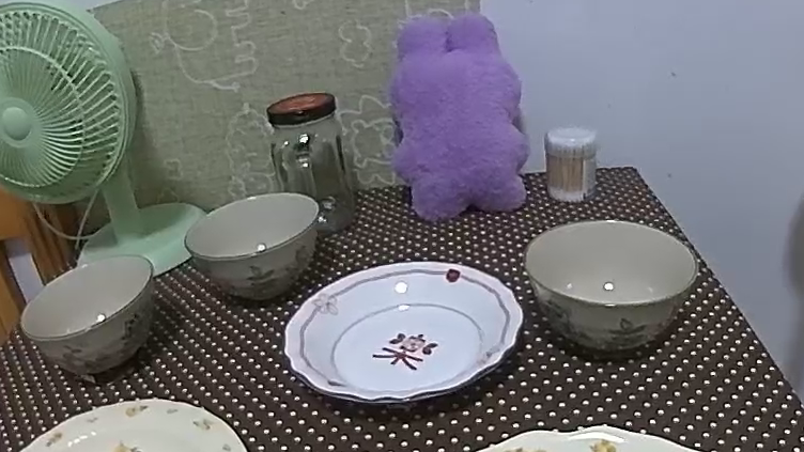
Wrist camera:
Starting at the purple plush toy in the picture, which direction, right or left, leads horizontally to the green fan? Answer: left
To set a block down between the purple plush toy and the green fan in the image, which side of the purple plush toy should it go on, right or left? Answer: left
